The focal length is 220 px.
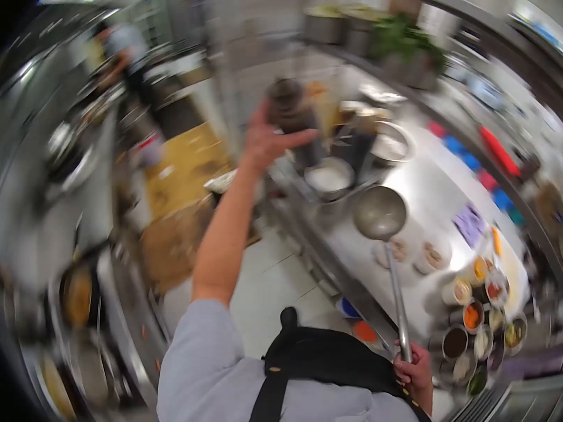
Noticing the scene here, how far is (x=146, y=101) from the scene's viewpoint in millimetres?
2009

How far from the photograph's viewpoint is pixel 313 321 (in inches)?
50.55

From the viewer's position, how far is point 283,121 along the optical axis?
269mm

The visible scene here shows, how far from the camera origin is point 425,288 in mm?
615

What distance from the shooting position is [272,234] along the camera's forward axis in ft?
5.040

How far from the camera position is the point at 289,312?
130.1cm

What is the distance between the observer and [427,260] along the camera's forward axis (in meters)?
0.625

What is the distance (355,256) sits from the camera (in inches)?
26.48

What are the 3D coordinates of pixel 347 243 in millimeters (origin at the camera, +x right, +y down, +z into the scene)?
(219, 110, 701)

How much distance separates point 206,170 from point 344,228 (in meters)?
1.478

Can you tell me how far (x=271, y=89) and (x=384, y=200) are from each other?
35.5 cm

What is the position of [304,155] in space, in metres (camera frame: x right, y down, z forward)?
(0.046, -0.114, 0.433)

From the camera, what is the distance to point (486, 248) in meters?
0.640

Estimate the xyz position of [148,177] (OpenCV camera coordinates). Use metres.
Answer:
(-1.280, -0.308, 1.783)
